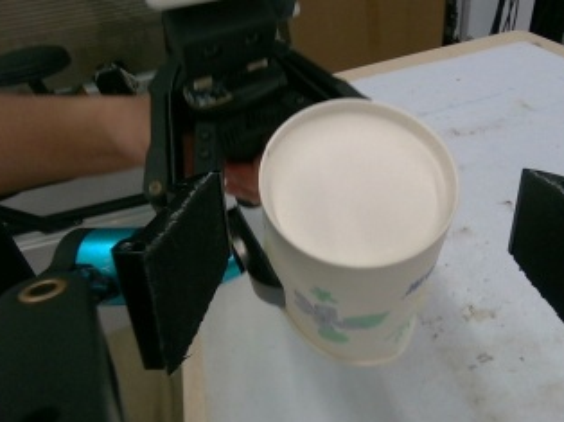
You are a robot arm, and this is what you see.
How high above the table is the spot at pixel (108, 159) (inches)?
3.6

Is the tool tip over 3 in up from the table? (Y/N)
Y

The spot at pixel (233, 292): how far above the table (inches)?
0.0

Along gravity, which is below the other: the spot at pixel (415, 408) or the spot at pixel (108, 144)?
spot at pixel (415, 408)

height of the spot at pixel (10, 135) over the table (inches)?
4.4

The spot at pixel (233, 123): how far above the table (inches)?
5.5

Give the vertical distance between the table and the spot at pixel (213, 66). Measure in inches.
6.5

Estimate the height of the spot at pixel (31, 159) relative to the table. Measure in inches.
3.7

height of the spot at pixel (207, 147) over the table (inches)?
5.5

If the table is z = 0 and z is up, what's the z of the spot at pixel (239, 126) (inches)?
5.4

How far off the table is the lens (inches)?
8.8

